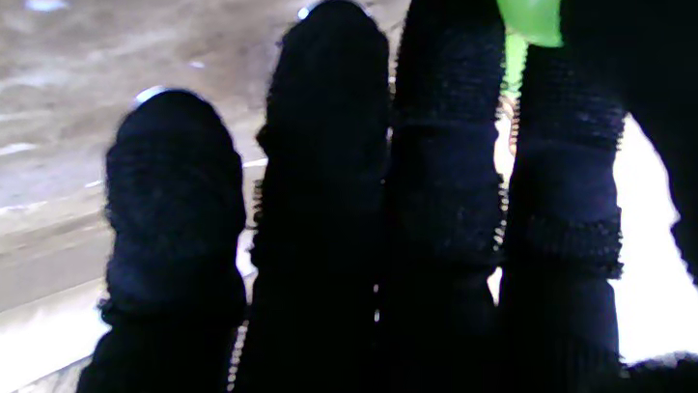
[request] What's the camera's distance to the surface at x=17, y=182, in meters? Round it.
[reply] About 0.16 m.
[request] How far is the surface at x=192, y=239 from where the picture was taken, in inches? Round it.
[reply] 3 in from the camera.
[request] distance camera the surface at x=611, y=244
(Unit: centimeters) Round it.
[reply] Around 10 cm.
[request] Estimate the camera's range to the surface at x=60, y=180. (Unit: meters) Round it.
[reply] Approximately 0.17 m.
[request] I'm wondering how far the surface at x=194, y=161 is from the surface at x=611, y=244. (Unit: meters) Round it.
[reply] It comes to 0.08 m.
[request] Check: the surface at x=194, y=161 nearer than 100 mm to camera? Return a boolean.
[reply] True
